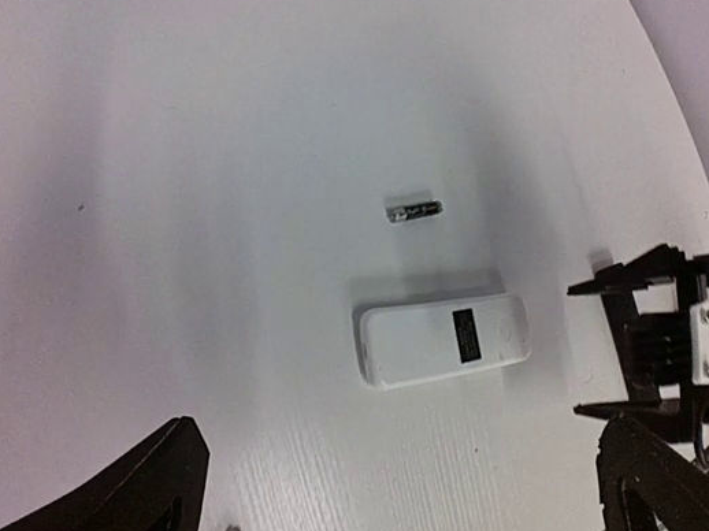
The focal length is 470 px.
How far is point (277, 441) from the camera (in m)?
0.257
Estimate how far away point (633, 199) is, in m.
0.492
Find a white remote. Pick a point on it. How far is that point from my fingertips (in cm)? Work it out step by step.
Where the fingertips would meet: at (399, 453), depth: about 9.3 cm
White remote: at (445, 340), depth: about 31.0 cm
Ahead = object depth - fingertip depth = 31.0 - 9.3 = 21.7 cm
Right of the fingertips: about 3.1 cm
Down from the fingertips: about 3.4 cm
Total distance = sqrt(ahead^2 + right^2 + down^2) = sqrt(21.7^2 + 3.1^2 + 3.4^2) = 22.2 cm
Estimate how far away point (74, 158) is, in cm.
25.5
